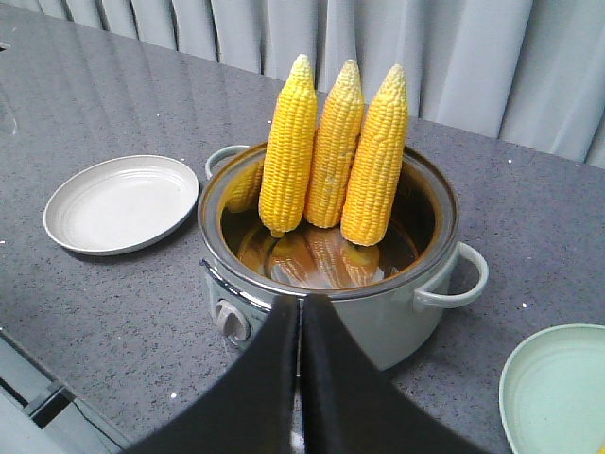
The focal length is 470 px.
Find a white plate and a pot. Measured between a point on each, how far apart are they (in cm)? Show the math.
White plate: at (123, 203), depth: about 65.0 cm
Pot: at (388, 288), depth: about 35.4 cm
Offset in the image plane: about 32.1 cm
Depth offset = 65.0 - 35.4 = 29.6 cm
Distance = sqrt(offset in the image plane^2 + depth offset^2) = sqrt(32.1^2 + 29.6^2) = 43.7 cm
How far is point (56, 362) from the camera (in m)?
0.47
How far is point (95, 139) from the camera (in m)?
0.79
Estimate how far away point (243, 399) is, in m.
0.07
